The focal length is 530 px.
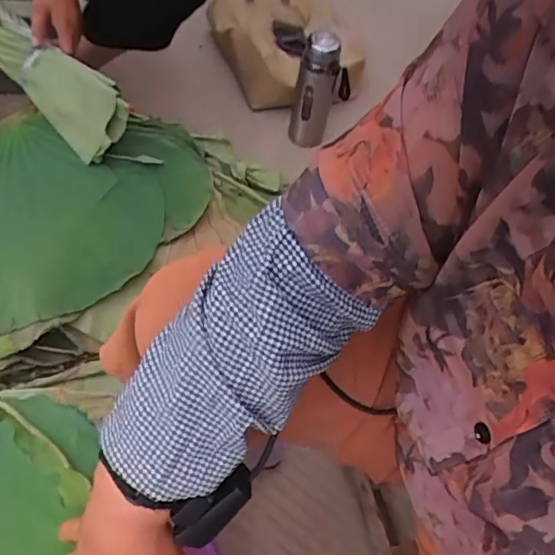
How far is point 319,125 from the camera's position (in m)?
1.19

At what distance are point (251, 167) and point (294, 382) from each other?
0.81m

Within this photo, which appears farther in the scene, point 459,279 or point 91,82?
point 91,82

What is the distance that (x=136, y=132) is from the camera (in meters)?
0.97

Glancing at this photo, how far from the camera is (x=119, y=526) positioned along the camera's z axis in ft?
1.26

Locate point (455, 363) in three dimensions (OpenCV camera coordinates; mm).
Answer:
(114, 55, 341)

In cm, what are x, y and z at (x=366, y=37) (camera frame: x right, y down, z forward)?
(20.3, -54.8, 120.8)

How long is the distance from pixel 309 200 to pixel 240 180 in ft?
2.57

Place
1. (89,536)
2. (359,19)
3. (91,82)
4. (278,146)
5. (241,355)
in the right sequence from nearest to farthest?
(241,355) → (89,536) → (91,82) → (359,19) → (278,146)

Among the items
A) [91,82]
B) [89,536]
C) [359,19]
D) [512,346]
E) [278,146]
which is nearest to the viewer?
[512,346]

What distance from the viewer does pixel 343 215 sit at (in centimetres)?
30.6

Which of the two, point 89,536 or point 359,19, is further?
point 359,19

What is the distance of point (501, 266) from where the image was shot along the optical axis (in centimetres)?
29.2

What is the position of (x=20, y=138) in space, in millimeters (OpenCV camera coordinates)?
(-448, -243, 926)

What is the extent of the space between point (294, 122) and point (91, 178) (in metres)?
0.49

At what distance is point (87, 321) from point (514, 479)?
2.292 feet

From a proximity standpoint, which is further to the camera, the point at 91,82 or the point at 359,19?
the point at 359,19

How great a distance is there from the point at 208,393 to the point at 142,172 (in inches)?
27.77

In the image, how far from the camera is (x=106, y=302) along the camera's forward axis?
0.86m

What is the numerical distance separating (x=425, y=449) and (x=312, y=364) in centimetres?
9.9

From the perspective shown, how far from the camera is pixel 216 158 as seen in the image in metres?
1.05

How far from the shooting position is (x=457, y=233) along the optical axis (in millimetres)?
317

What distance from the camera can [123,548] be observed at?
0.39 m
